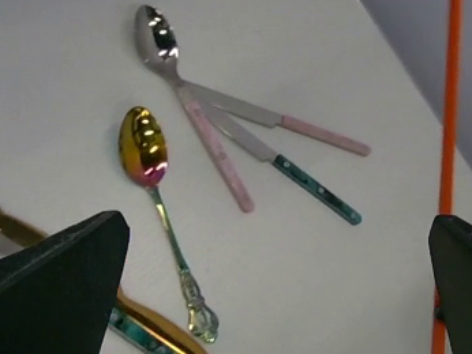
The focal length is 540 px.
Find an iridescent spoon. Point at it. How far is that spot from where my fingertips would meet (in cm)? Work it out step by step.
Where the fingertips would meet: pixel (277, 224), depth ≈ 14.9 cm
Iridescent spoon: pixel (141, 140), depth ≈ 43.2 cm
Forward = object depth - fingertip depth = 43.2 - 14.9 = 28.3 cm
Right of the fingertips ≈ -12.1 cm
Down from the fingertips ≈ -3.5 cm
Distance = √(forward² + right² + down²) = √(28.3² + (-12.1)² + (-3.5)²) = 31.0 cm
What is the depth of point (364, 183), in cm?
59.3
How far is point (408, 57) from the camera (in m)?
0.745
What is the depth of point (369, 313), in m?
0.539
